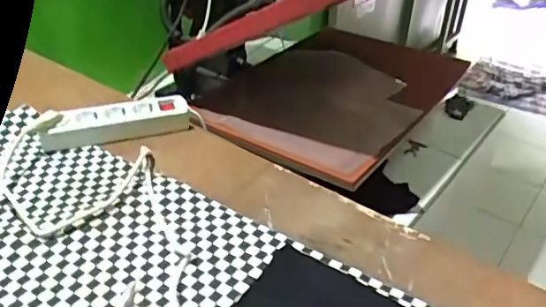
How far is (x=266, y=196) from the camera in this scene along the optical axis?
0.761 m

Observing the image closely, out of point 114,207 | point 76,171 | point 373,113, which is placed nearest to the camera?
point 114,207

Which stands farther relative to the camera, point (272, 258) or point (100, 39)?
point (100, 39)

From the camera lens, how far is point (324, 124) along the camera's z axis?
52.11 inches

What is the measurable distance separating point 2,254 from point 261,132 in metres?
0.526

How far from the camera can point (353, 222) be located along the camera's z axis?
72.7 cm

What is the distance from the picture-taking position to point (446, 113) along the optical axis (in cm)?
153.3

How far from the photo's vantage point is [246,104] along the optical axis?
4.961ft

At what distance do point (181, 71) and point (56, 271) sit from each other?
953mm

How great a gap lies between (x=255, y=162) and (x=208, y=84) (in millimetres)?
740

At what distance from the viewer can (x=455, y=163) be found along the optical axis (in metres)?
1.329

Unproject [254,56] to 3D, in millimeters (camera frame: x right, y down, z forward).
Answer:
(-67, -364, 2014)

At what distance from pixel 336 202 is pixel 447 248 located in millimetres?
159

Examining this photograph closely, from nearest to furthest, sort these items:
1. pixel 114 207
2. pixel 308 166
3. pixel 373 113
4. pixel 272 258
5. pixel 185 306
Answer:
pixel 185 306 < pixel 272 258 < pixel 114 207 < pixel 308 166 < pixel 373 113

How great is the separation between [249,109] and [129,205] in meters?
0.811

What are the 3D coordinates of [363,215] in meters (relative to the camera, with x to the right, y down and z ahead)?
(0.124, 0.085, 0.740)

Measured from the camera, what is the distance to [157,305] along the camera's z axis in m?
0.605

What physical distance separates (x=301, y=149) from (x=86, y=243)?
1.533 feet

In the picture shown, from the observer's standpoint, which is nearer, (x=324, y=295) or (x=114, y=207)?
(x=324, y=295)

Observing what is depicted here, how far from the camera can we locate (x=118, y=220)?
728 millimetres

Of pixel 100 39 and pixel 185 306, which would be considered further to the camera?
pixel 100 39

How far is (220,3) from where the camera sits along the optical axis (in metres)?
1.478

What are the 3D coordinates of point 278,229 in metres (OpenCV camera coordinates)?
(0.008, 0.102, 0.720)
